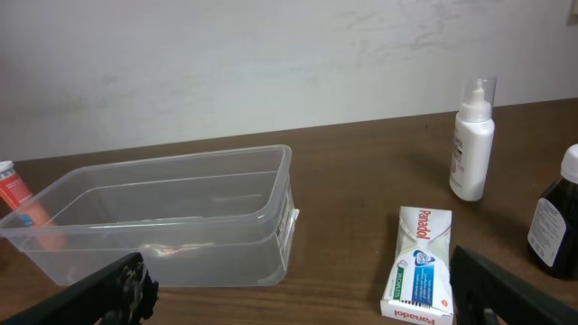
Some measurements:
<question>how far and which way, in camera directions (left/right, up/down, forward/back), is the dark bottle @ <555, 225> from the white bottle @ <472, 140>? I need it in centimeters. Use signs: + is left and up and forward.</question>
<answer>(-1.9, -7.3, -7.4)</answer>
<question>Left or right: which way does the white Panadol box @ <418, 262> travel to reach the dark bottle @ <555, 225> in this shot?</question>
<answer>right</answer>
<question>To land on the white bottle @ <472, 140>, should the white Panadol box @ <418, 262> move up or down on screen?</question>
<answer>up</answer>
